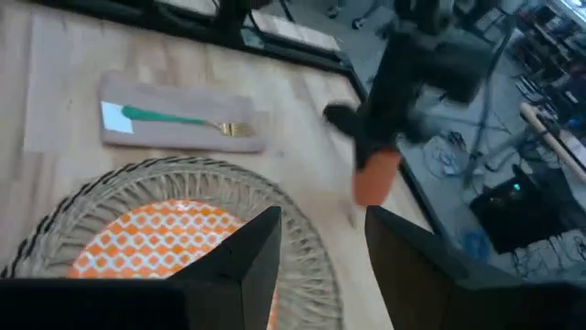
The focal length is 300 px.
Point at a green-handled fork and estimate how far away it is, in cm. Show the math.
Location: (236, 129)
Endpoints: (121, 112), (254, 132)
Span in pixels = √((254 - 121)² + (132 - 112)²) = 134 px
Actual span ≈ 20.4 cm
Depth = focal length × actual span / span in pixels = 300 × 20.4 / 134 = 45.7 cm
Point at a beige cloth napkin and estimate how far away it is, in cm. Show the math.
Location: (216, 106)
Endpoints: (99, 106), (265, 119)
Span in pixels = √((265 - 99)² + (119 - 106)²) = 167 px
Actual span ≈ 26.5 cm
Depth = focal length × actual span / span in pixels = 300 × 26.5 / 167 = 47.6 cm
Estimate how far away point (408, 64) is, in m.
0.384
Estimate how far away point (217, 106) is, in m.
0.511
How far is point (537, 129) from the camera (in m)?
2.119
